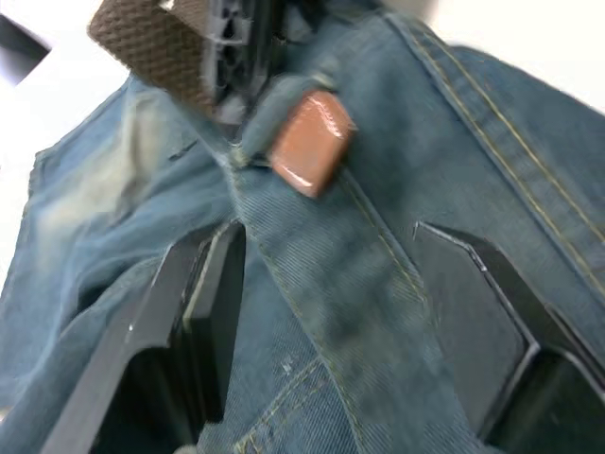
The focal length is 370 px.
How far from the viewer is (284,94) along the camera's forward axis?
13.6 centimetres

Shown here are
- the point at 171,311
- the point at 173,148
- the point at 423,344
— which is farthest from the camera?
the point at 173,148

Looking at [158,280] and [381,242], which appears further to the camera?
[381,242]

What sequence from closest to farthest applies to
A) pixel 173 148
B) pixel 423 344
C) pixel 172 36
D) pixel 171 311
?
pixel 171 311
pixel 423 344
pixel 172 36
pixel 173 148

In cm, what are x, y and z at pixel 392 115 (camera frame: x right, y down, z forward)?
(3.5, -4.1, 13.5)

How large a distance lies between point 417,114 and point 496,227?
0.048m

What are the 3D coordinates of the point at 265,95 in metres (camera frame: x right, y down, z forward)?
(-0.013, -0.053, 0.148)

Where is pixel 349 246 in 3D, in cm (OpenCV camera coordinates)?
(1.8, 0.7, 13.0)

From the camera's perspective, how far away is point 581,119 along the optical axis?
0.397 ft

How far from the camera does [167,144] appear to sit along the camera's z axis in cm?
26.6

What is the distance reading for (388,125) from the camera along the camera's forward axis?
0.135 metres

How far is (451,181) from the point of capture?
0.414ft

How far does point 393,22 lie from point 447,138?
0.169ft

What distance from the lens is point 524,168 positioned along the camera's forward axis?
11.9cm

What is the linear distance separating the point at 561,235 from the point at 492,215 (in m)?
0.019

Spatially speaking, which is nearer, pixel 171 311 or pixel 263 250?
pixel 171 311

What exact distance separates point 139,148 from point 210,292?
0.250 m

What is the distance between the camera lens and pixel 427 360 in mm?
106

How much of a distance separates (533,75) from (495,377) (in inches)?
5.17

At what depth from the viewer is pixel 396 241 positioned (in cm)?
12.8

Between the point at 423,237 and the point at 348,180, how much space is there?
0.150 feet

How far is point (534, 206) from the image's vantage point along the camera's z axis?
0.114m
